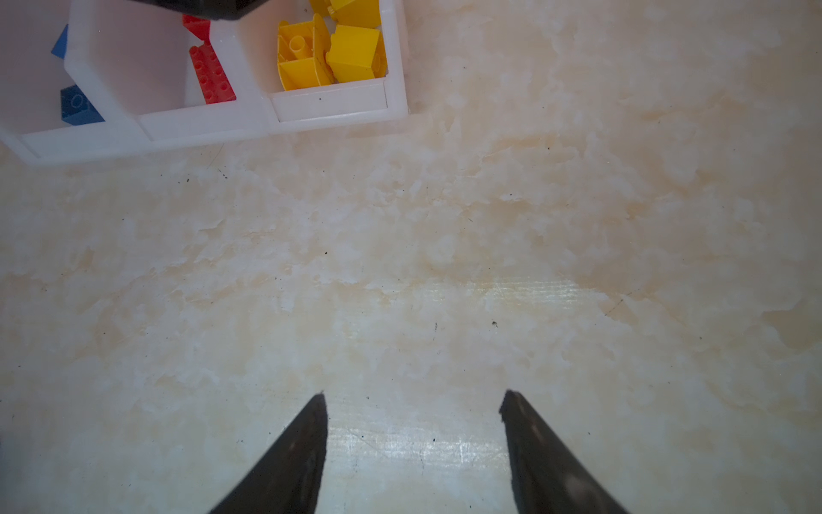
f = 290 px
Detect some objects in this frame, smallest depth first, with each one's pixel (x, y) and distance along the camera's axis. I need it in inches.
- yellow toy block: [302, 48]; 9.0 in
- yellow toy block: [355, 53]; 9.2 in
- white plastic bin: [131, 60]; 9.5 in
- red toy block: [215, 87]; 10.4 in
- blue toy block: [76, 109]; 10.9 in

